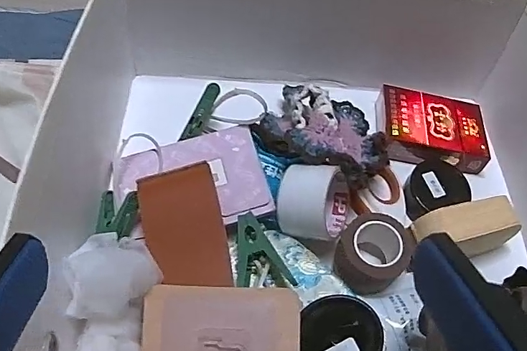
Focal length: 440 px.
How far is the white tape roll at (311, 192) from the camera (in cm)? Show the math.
Actual size ≈ 4.1 cm
Edges: (311, 239), (313, 165)
Apparent size = sqrt((313 - 311)^2 + (239 - 165)^2) = 74 px
Distance from the camera = focal length * actual size / apparent size = 440 * 4.1 / 74 = 24.4 cm
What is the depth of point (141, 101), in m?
0.331
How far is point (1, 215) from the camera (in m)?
0.261
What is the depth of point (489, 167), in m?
0.309
